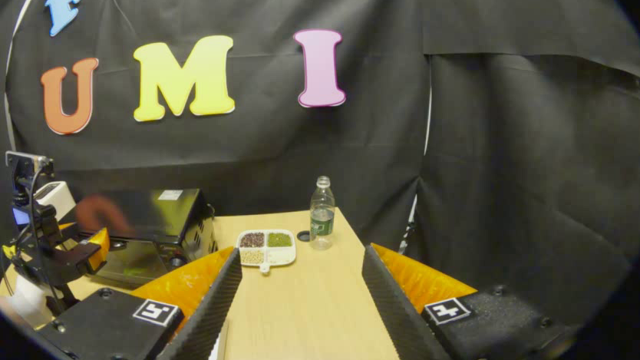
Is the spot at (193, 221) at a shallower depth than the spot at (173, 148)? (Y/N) Y.
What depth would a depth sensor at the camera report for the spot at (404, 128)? 89.2 centimeters.
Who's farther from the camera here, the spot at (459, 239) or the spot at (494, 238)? The spot at (459, 239).
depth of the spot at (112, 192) 47.0 centimeters.
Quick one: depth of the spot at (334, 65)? 73.6 centimeters.
